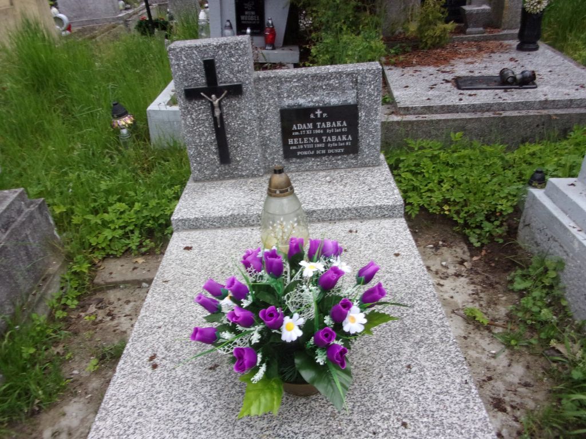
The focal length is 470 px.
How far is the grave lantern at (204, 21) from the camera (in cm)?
450.0
